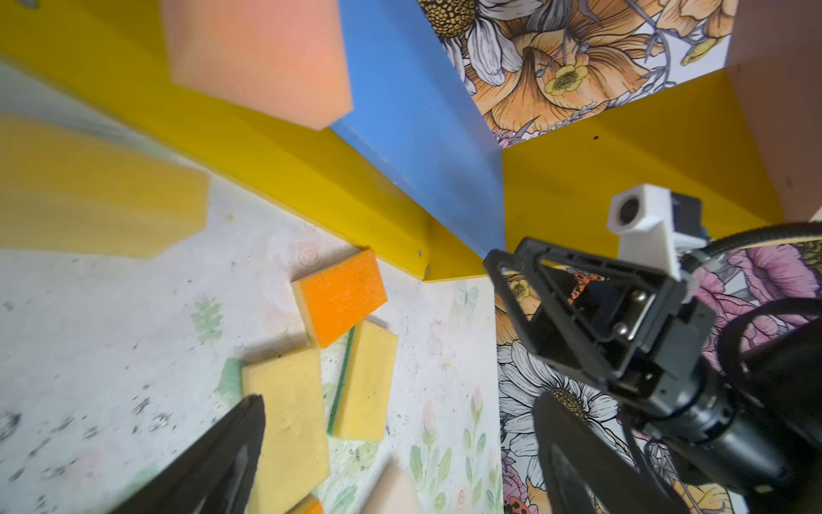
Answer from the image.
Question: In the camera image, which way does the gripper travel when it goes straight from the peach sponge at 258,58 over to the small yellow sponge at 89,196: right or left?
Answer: Left.

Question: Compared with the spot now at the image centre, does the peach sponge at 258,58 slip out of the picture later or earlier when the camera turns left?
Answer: Later.

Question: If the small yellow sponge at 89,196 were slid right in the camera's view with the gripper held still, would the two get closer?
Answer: Yes.

